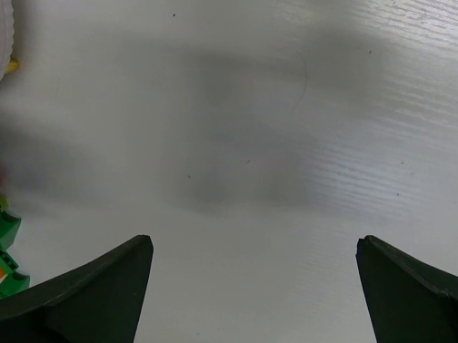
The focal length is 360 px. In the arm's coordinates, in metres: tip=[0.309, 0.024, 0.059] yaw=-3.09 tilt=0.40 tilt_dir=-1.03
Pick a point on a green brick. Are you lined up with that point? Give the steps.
Green brick: pixel (2, 229)
Where the gripper would land: (279, 166)
Gap right in the image ≈ -0.208 m
Gap up in the image ≈ -0.064 m
Image right, in the arm's axes = (cos(yaw), sin(yaw)) = (cos(-3.09), sin(-3.09)) = (-0.999, -0.052)
Image up, in the arm's axes = (-sin(yaw), cos(yaw)) = (0.052, -0.999)
Move = gap right × image right + gap up × image up = -0.208 × (-0.999, -0.052) + (-0.064) × (0.052, -0.999) = (0.204, 0.075) m
Target = tip + move = (0.309, 0.024) + (0.204, 0.075) = (0.513, 0.099) m
Distance to move = √(0.204² + 0.075²) = 0.217 m
Lined up (within 0.02 m)? 0.217 ≥ 0.02, so no
